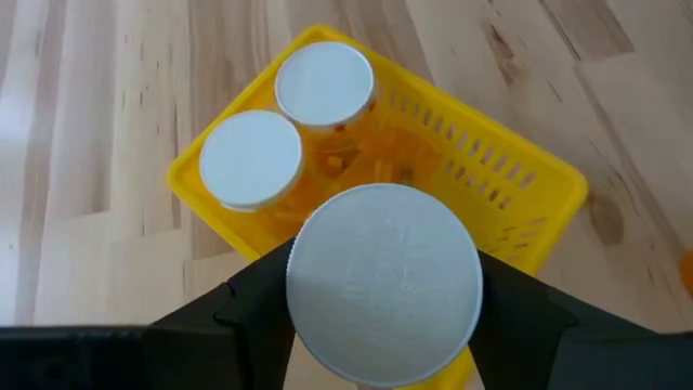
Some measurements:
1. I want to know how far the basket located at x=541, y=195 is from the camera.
~15.7 cm
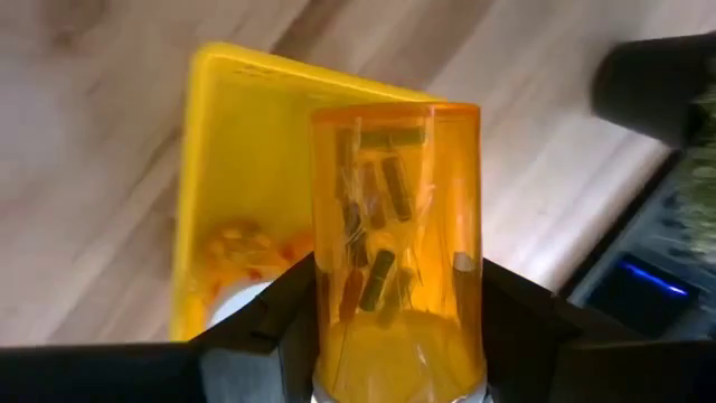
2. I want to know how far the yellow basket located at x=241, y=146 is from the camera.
~18.8 cm
